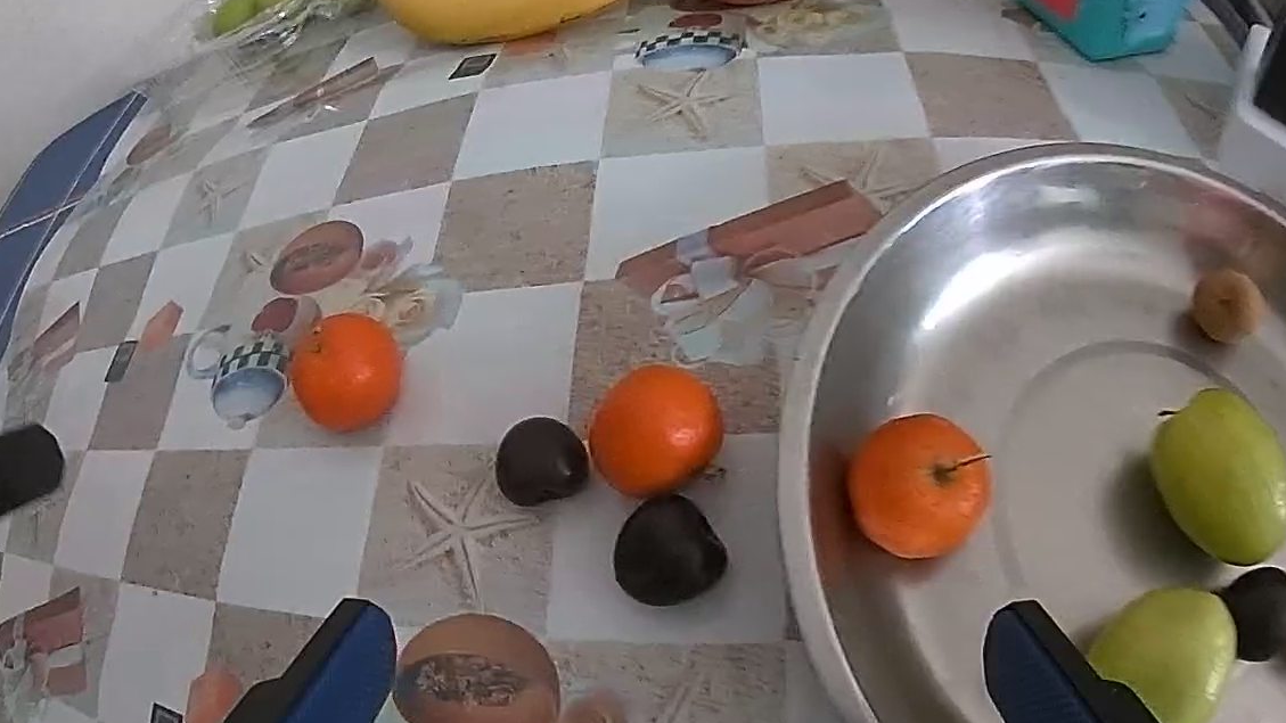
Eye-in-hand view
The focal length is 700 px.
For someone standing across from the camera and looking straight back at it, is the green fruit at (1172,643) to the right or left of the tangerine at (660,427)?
left
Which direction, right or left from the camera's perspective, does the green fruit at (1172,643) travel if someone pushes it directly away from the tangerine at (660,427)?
right
